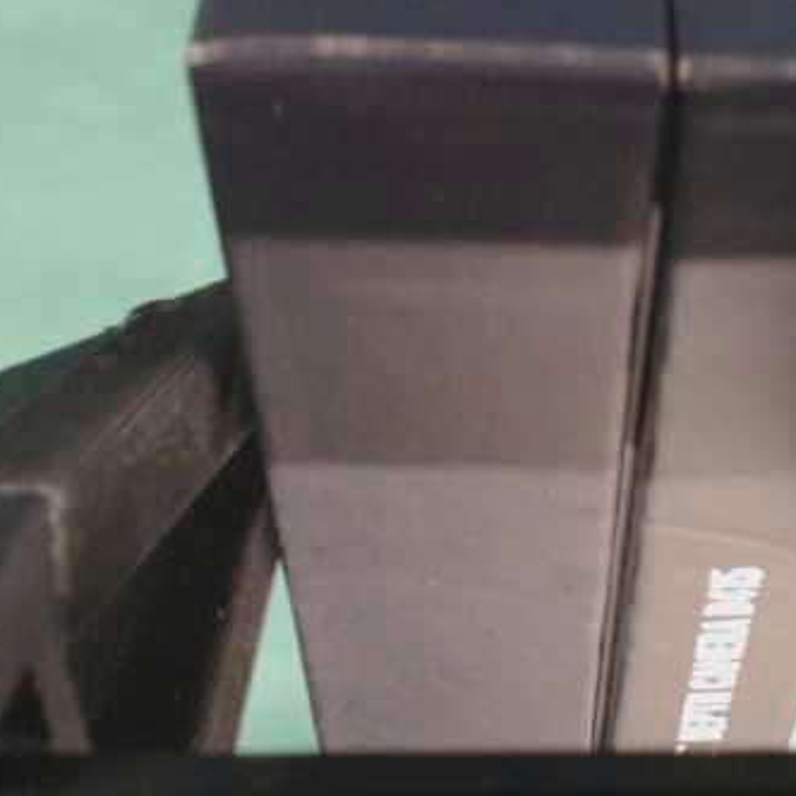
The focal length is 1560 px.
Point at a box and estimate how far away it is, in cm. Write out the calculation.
Position in the image: (430, 46)
Edges: (214, 199), (653, 199)
Size in pixels = 653 - 214 = 439 px
True size ≈ 2.7 cm
Depth = focal length · true size / size in pixels = 1560 · 2.7 / 439 = 9.6 cm
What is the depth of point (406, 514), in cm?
12.4
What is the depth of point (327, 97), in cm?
9.1
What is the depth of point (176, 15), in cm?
28.1
